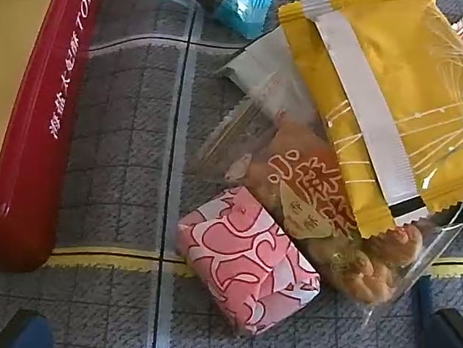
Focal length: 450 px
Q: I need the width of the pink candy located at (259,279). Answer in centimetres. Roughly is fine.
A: That'd be about 3 centimetres.
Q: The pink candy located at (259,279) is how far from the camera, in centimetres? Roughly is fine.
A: The pink candy located at (259,279) sits about 15 centimetres away.
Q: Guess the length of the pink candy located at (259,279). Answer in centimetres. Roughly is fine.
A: I'd put the pink candy located at (259,279) at 5 centimetres.
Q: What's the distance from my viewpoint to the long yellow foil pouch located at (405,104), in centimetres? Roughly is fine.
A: I'd say 15 centimetres.
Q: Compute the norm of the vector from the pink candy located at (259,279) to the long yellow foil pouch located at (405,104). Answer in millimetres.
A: Around 79 millimetres, point to point.
